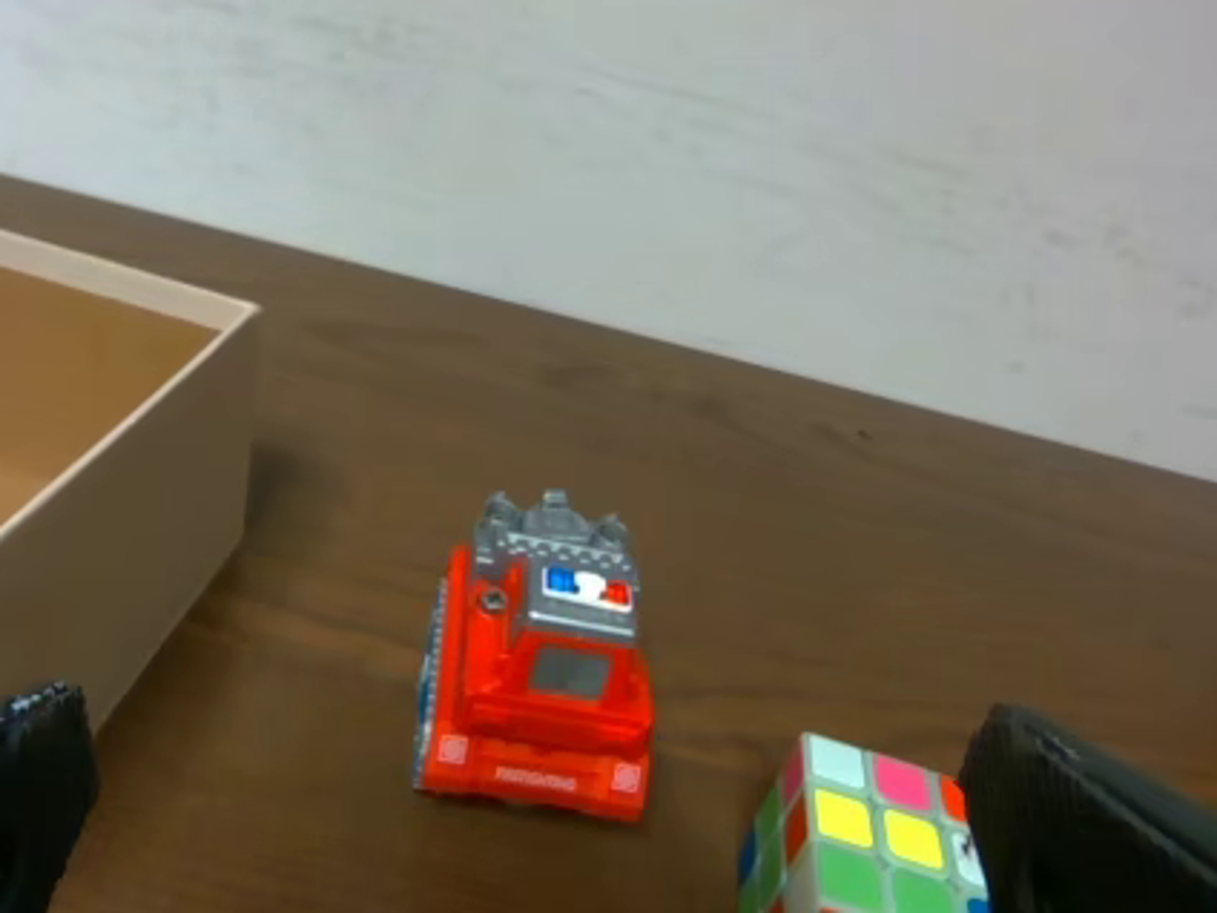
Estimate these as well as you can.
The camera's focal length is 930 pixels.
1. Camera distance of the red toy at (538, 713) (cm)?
~26.6 cm
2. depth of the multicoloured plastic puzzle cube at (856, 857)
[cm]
~22.6 cm
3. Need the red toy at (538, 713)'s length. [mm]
~103 mm
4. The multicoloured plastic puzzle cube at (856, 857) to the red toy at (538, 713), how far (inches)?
~3.5 in
